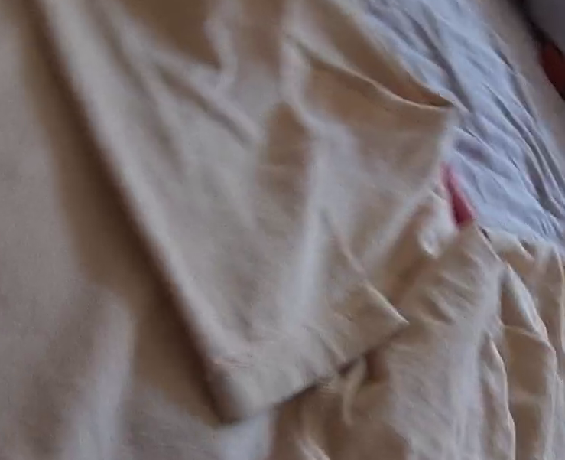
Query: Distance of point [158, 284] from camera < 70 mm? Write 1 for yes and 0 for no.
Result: 0
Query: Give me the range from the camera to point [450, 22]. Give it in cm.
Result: 52.0 cm
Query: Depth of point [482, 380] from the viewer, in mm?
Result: 270 mm
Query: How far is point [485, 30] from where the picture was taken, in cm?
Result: 60.0 cm
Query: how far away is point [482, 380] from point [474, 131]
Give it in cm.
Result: 23.2 cm
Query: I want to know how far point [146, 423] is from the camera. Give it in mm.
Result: 145 mm
